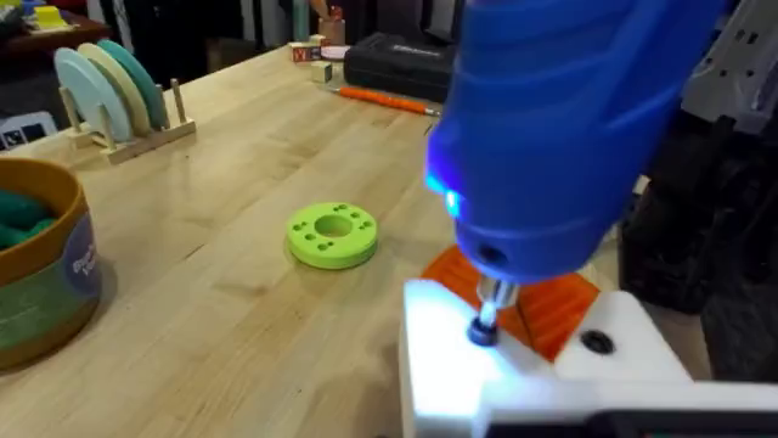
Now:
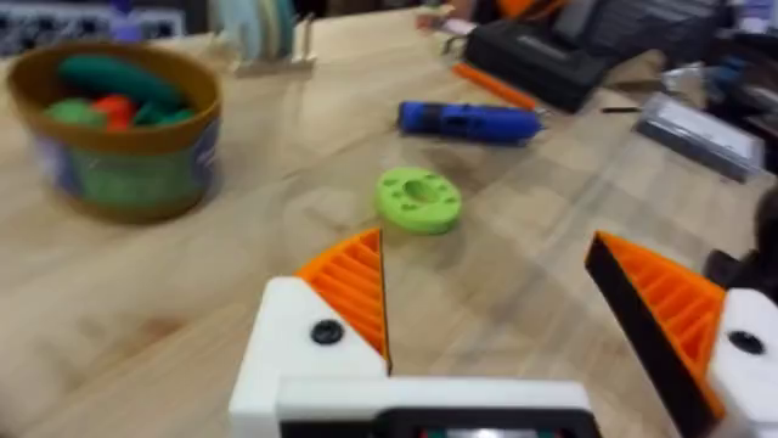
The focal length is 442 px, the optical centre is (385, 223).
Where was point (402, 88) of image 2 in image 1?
[293, 126]
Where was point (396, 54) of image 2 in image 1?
[278, 94]
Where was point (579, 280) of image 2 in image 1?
hidden
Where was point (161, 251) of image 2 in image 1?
[57, 385]
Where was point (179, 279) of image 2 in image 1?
[85, 411]
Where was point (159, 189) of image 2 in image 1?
[34, 318]
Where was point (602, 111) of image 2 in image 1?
hidden
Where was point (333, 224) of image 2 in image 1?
[251, 289]
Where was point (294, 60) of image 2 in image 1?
[172, 129]
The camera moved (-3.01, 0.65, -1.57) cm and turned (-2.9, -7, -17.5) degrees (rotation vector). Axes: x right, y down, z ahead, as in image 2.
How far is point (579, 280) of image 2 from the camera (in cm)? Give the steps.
Same point in image 1: hidden, so can't triangulate
Depth ≈ 44.5 cm
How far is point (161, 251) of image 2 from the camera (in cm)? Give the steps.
Same point in image 1: (57, 385)
Lens distortion: small
Without the rotation = (57, 385) rotated by (2.9, 7, 17.5) degrees = (110, 260)
Disparity in x = 110 - 161 = -51 px
Pixels from centre = 110 - 385 = -275 px
Depth = (focal length × move right - pixels from centre × move ahead) / disparity = (442 × (-3.01) - (-275) × (-1.57)) / (-51) = (-1330.42 - 431.75) / (-51) = -1762.17 / (-51) = 34.6 cm
